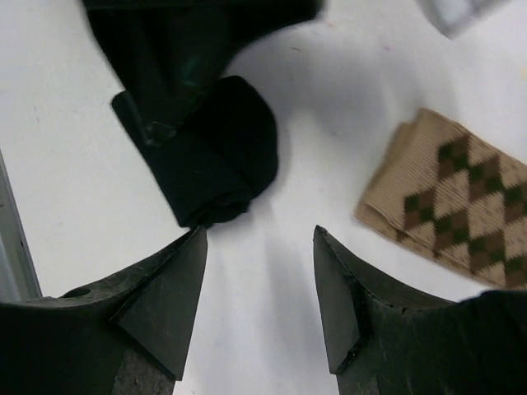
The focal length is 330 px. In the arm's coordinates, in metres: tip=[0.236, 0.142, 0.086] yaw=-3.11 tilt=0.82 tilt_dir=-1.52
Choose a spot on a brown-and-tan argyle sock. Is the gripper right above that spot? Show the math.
Brown-and-tan argyle sock: pixel (445, 195)
Where the gripper would land: (266, 216)
Gap right in the picture ~ 0.120 m
Gap up in the picture ~ 0.015 m
Picture right, in the arm's axes = (cos(yaw), sin(yaw)) = (cos(-3.11), sin(-3.11)) = (-1.000, -0.032)
Picture up, in the arm's axes = (-sin(yaw), cos(yaw)) = (0.032, -1.000)
Move = gap right * picture right + gap up * picture up = 0.120 * (-1.000, -0.032) + 0.015 * (0.032, -1.000) = (-0.120, -0.019) m
New position = tip + move = (0.236, 0.142) + (-0.120, -0.019) = (0.116, 0.123) m
Length of the move = sqrt((-0.120)**2 + (-0.019)**2) = 0.121 m
Lined up (within 0.02 m)? 0.121 >= 0.02, so no
